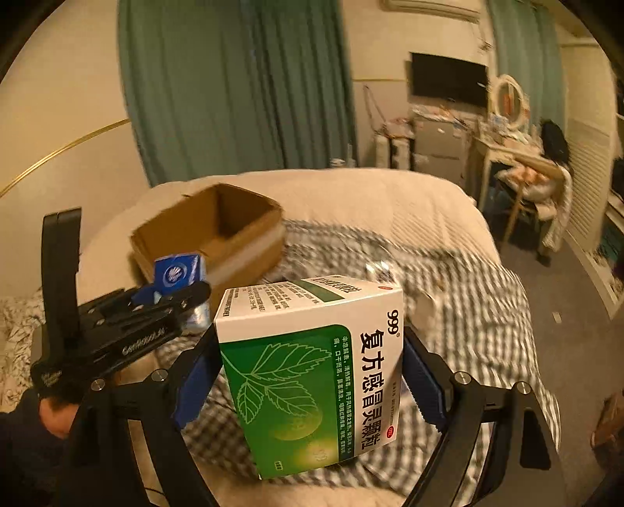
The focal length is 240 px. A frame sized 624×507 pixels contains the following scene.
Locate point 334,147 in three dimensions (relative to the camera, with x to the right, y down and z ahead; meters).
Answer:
(0.228, -1.146, 2.230)

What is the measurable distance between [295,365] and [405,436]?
0.868 feet

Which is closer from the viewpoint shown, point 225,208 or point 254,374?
point 254,374

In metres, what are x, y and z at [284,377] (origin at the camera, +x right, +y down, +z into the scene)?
(-0.010, 0.043, 0.082)

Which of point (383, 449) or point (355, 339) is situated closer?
point (355, 339)

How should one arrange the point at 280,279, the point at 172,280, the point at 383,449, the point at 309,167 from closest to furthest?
the point at 172,280 < the point at 383,449 < the point at 280,279 < the point at 309,167

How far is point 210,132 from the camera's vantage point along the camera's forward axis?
1448mm

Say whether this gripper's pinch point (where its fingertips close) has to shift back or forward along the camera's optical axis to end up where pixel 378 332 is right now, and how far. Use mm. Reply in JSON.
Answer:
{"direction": "back", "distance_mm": 38}

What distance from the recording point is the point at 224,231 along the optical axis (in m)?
0.618

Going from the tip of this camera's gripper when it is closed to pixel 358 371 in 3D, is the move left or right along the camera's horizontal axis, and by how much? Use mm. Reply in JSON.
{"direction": "right", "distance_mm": 18}

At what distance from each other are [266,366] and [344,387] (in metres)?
0.033

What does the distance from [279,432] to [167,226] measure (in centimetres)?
53.6

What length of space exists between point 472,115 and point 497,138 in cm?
33.3

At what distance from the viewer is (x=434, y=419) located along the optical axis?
6.6cm

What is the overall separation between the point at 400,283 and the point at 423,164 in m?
1.664

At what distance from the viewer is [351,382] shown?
0.292 feet

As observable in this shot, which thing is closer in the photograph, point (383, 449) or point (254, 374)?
point (254, 374)

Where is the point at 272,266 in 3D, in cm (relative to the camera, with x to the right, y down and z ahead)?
(-8.6, 1.1, 51.6)

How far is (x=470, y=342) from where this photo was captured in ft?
1.015

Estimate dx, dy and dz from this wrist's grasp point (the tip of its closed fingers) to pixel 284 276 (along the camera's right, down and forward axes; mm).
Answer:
(-60, -5, 376)

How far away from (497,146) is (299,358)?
213.3 centimetres

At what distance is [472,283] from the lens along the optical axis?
38.4 centimetres

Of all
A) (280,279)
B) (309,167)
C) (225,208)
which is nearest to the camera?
(280,279)

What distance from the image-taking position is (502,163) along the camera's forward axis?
1.331 metres

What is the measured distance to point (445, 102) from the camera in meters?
1.528

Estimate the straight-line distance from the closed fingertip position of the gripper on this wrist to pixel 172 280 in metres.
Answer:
0.146

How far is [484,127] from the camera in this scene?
141.6 centimetres
